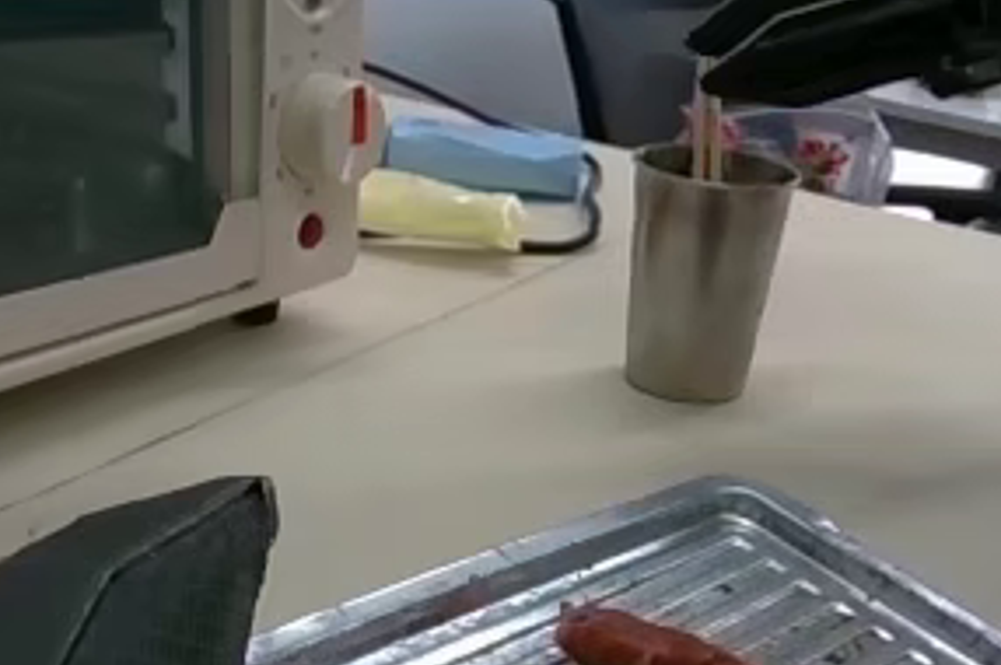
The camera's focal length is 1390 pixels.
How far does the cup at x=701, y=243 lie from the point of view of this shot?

49.7 cm

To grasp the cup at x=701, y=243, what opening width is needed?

5.3 cm

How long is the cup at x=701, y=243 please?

8.4 cm

